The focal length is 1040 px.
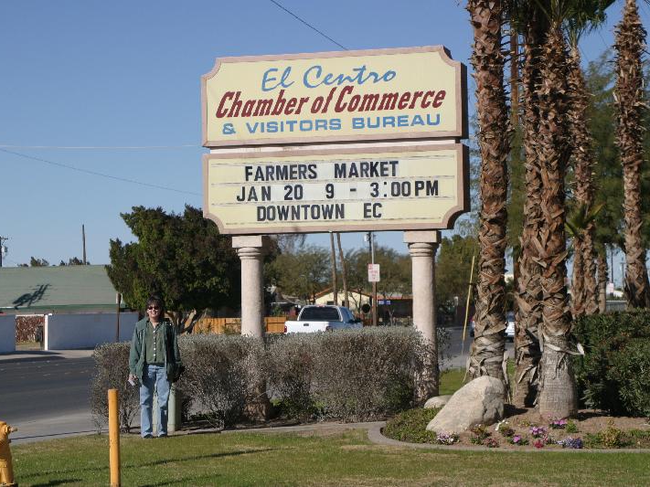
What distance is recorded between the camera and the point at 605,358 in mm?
13752

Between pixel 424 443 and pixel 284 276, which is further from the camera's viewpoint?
pixel 284 276

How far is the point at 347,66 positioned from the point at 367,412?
514cm

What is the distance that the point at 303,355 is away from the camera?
14.5 m

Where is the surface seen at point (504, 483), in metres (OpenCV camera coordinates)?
(1.52, 2.04, 8.86)

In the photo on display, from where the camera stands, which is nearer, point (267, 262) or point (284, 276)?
point (267, 262)

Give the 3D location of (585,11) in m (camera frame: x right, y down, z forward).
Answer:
(4.09, -3.64, 16.36)

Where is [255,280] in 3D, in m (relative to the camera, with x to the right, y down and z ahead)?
(-1.07, 0.57, 15.93)

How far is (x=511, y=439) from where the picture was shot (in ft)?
37.0

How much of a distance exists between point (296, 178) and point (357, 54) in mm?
2074

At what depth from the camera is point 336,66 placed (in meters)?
15.6

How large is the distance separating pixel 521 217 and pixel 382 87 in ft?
52.9

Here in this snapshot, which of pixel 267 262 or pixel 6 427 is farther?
pixel 267 262

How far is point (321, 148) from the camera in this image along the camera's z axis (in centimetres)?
1571

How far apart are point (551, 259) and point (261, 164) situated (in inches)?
200

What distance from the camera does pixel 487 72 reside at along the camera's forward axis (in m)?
14.2

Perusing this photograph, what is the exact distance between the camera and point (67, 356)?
43.4 metres

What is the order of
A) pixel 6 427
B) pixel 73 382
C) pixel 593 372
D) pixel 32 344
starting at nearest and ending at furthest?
pixel 6 427
pixel 593 372
pixel 73 382
pixel 32 344

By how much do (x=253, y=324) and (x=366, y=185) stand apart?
2.70 m

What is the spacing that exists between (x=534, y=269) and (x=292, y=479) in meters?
6.49

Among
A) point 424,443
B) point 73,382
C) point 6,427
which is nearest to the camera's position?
point 6,427

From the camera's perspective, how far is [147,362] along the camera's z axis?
1295 centimetres

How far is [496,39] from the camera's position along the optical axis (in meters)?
14.3
